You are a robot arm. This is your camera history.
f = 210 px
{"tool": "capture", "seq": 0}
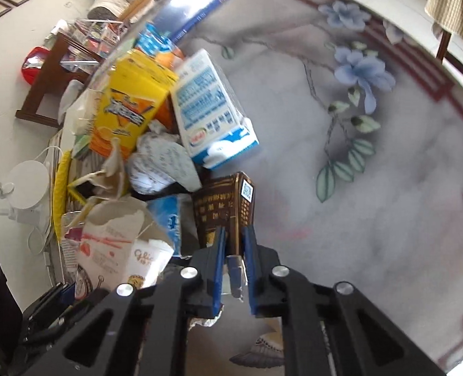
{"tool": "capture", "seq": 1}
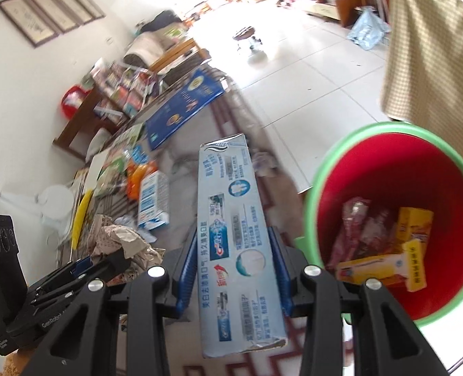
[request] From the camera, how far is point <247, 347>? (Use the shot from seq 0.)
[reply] about 14.8 cm
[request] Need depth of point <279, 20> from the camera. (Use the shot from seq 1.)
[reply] about 224.9 cm
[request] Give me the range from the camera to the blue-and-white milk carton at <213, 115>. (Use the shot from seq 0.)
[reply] about 15.5 cm
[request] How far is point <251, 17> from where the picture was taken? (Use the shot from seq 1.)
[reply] about 277.0 cm
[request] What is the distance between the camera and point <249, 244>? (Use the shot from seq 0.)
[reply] about 10.3 cm
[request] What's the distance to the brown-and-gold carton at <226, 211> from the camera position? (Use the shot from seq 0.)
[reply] about 13.8 cm
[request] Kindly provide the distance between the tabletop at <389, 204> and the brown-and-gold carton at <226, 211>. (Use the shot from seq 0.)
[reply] about 11.8 cm
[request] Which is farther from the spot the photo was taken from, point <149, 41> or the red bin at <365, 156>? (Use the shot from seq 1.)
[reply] point <149, 41>
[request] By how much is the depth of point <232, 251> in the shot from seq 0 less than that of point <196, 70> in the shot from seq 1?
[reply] 49.2 cm
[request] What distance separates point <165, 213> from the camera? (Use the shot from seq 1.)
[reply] about 39.4 cm
